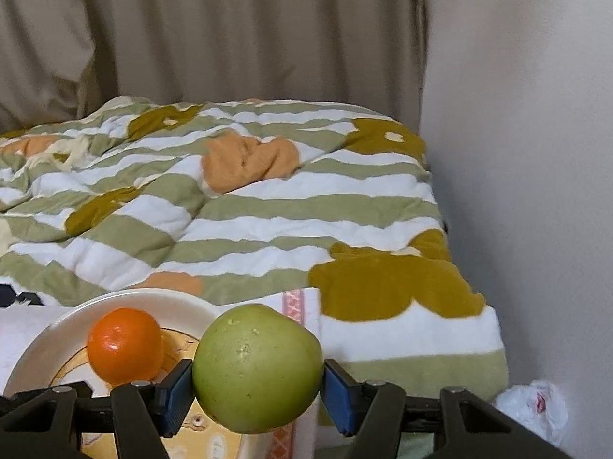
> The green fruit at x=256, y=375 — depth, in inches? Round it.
Close to 5 in.
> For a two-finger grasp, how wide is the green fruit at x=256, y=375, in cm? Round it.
My estimate is 5 cm.
